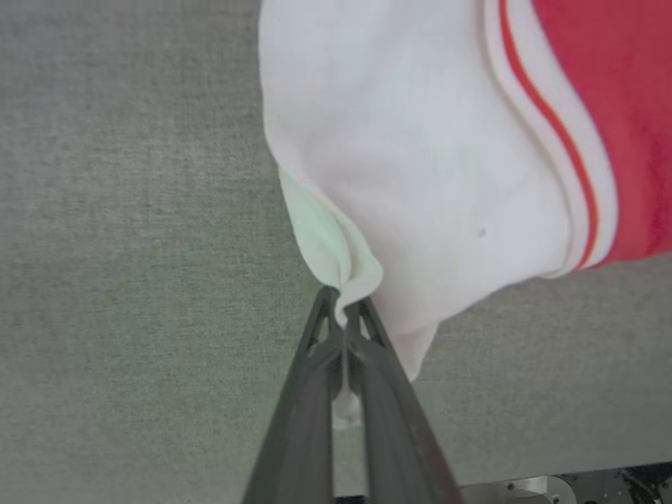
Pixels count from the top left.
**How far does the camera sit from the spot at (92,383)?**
129 mm

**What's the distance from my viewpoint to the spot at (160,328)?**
127 mm

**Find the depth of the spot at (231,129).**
114 mm

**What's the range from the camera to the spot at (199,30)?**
109 mm

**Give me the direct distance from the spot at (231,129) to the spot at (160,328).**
76 mm

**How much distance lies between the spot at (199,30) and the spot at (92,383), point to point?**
131 mm

